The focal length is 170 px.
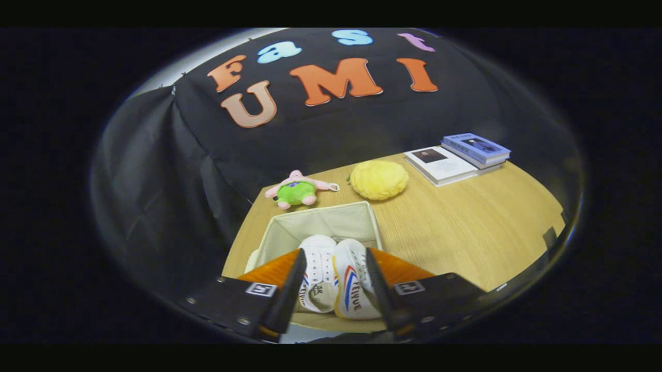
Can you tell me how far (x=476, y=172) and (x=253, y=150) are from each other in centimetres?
103.2

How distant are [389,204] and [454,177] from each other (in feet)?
0.770

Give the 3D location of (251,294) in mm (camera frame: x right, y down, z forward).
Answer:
(-42, 58, 62)

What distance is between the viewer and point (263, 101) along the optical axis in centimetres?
67.2

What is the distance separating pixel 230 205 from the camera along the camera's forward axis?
93.8 centimetres

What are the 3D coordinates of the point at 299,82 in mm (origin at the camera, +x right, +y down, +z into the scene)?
(-173, -597, 622)

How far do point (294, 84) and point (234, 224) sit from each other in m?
0.999

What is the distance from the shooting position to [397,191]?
0.437m

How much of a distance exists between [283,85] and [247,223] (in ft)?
2.410

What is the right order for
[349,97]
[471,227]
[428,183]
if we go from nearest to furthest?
[471,227]
[428,183]
[349,97]

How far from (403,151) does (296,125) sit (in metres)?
0.579

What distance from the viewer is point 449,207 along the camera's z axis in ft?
1.167

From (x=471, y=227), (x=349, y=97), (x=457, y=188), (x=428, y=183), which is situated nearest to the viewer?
(x=471, y=227)

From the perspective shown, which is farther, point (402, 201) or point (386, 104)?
point (386, 104)

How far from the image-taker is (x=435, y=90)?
0.601 meters

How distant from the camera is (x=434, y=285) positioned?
0.217 feet

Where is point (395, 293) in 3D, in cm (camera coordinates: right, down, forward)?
(3.0, 5.8, 6.7)

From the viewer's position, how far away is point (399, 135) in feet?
2.573

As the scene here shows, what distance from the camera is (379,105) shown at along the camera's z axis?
69.4 centimetres

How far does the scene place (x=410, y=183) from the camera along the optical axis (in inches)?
19.66

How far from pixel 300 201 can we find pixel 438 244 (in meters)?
0.411

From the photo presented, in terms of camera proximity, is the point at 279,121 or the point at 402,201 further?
the point at 279,121
